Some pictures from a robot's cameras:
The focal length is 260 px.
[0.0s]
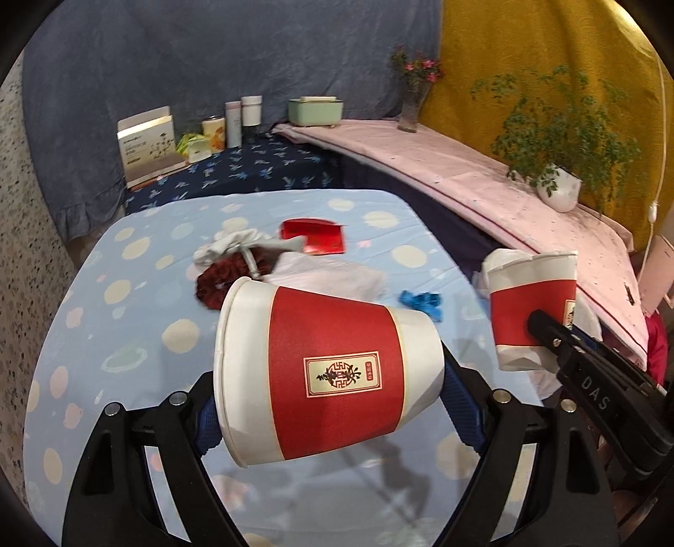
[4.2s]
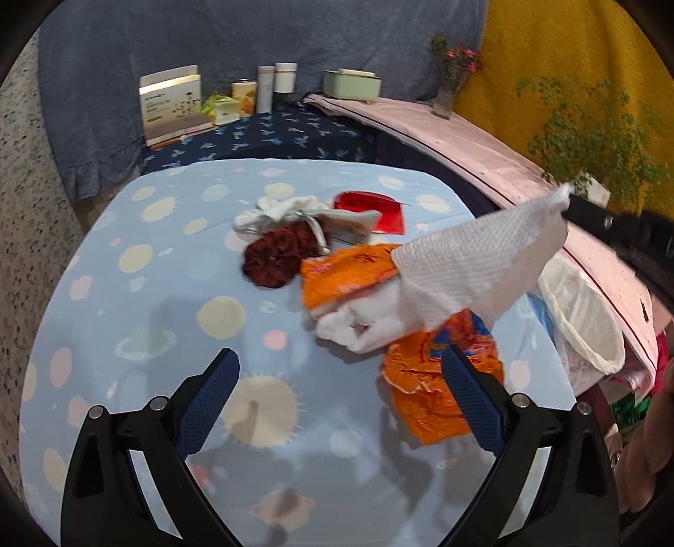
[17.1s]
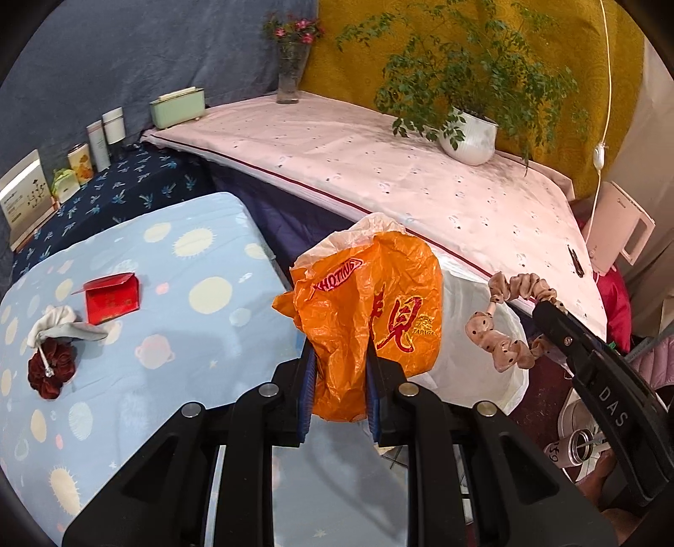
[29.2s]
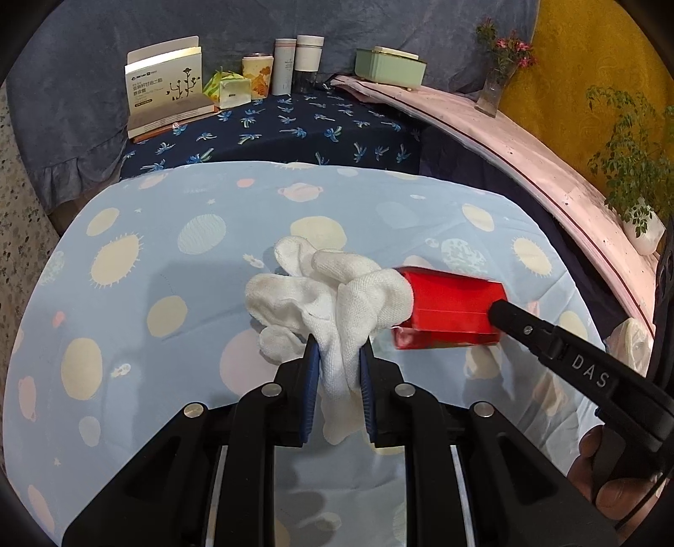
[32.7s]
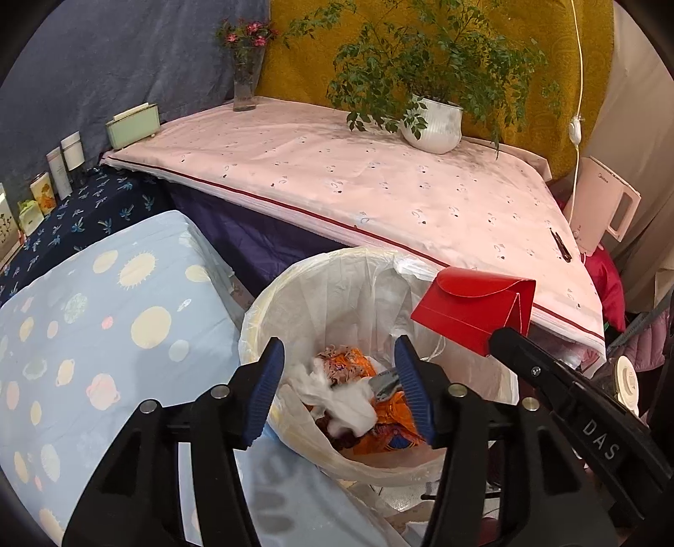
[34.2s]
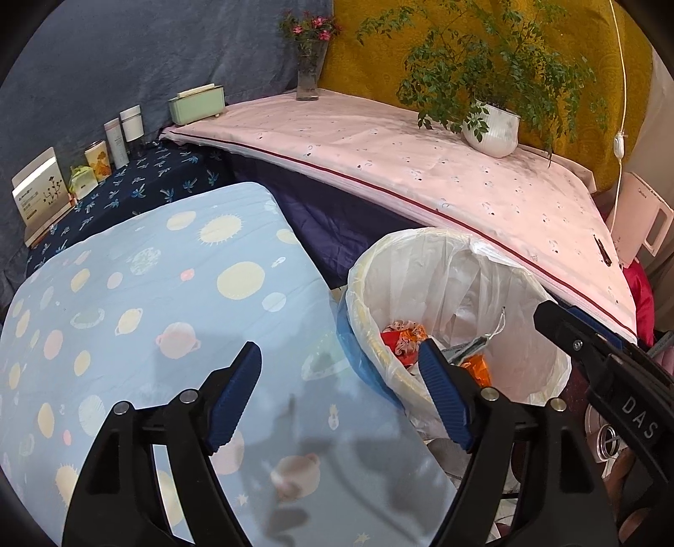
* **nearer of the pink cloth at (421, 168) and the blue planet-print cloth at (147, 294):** The blue planet-print cloth
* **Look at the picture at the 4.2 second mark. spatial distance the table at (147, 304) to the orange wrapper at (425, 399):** 0.269 m
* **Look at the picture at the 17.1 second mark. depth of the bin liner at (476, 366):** 0.312 m
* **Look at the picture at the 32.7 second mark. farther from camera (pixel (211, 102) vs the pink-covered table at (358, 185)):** Pixel (211, 102)
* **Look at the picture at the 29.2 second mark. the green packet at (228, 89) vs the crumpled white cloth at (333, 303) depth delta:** 0.362 m
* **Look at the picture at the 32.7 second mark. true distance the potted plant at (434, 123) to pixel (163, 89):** 0.987 m
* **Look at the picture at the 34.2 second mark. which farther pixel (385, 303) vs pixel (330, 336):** Pixel (385, 303)
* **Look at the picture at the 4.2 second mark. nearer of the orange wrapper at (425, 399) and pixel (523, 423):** Pixel (523, 423)
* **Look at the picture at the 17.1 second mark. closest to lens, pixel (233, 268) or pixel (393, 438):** Pixel (393, 438)
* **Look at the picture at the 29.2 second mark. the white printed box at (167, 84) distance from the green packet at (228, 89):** 0.172 m
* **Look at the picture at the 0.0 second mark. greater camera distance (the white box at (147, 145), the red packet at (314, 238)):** The white box
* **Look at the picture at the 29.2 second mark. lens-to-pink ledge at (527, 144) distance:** 0.590 m
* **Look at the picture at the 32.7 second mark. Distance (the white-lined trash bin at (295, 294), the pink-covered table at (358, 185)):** 0.208 m
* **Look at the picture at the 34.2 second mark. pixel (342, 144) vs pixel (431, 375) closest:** Pixel (431, 375)
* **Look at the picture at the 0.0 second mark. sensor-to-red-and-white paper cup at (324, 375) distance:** 0.080 m
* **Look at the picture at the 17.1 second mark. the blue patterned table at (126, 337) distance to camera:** 0.216 m
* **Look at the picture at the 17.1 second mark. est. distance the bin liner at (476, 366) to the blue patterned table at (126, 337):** 0.451 m
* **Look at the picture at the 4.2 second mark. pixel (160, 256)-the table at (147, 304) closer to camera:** The table at (147, 304)
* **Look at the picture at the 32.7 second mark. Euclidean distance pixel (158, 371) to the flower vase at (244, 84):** 1.052 m
